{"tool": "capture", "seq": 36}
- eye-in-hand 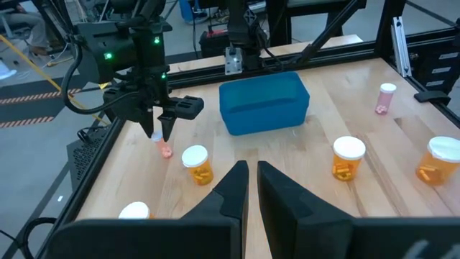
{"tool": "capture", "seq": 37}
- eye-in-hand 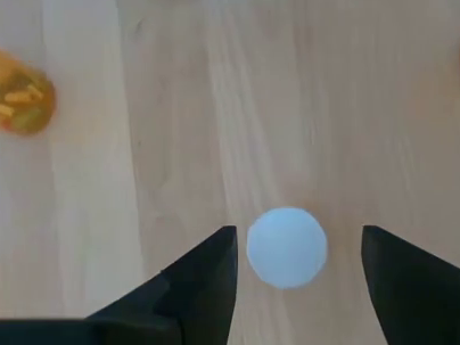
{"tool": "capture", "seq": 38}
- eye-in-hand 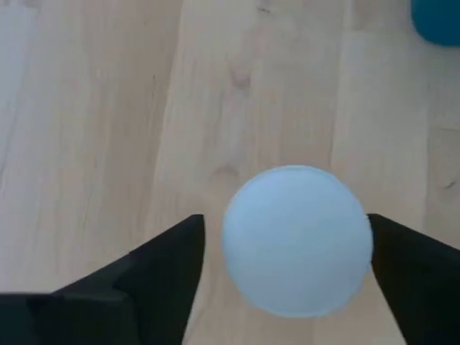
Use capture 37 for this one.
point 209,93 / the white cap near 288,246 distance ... 105 millimeters
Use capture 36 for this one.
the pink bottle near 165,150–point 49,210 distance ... 1549 millimeters
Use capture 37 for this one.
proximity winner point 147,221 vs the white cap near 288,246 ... the white cap near 288,246
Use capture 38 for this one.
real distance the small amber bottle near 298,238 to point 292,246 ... 3 millimeters
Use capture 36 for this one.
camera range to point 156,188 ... 446 millimeters
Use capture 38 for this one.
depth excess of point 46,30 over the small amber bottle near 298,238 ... 115 millimeters
